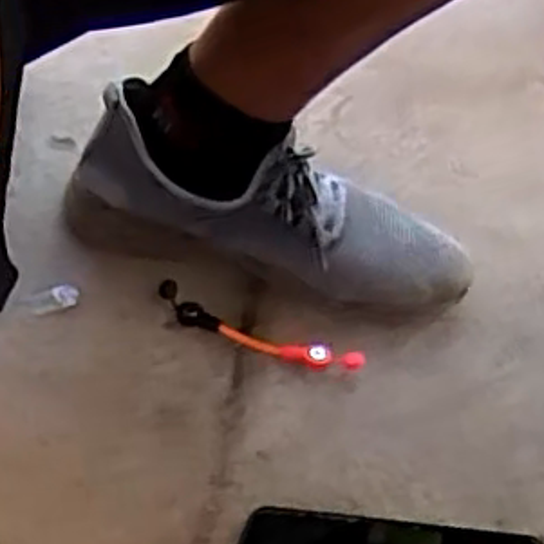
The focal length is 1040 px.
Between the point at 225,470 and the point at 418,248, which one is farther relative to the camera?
the point at 418,248

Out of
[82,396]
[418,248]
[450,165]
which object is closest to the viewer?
[82,396]

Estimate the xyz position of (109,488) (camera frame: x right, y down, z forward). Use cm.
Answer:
(-9.6, 12.9, 60.4)

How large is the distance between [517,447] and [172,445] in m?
0.218

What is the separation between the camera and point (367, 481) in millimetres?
627

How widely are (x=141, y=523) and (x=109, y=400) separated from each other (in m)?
0.091

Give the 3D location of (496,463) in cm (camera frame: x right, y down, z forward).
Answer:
(13.8, 11.9, 65.4)

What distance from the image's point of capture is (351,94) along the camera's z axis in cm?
84.4

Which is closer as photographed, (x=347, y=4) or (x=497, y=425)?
(x=347, y=4)

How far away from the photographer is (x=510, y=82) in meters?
0.926

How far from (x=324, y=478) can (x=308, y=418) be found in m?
0.047

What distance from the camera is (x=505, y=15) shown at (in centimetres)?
100.4

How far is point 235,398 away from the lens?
651mm

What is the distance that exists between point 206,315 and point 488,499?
210 millimetres

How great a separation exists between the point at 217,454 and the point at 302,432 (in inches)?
2.32

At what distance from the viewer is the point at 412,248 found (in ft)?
2.331

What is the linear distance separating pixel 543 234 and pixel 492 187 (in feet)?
0.186

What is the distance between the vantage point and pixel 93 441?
625 mm

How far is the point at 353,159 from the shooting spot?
80.8 cm

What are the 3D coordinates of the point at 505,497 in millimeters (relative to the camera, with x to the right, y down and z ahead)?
(140, 137, 637)

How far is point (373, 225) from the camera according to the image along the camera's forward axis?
70.9 cm

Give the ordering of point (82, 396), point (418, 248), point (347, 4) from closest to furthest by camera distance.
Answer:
point (347, 4) → point (82, 396) → point (418, 248)

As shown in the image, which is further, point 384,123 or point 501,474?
point 384,123
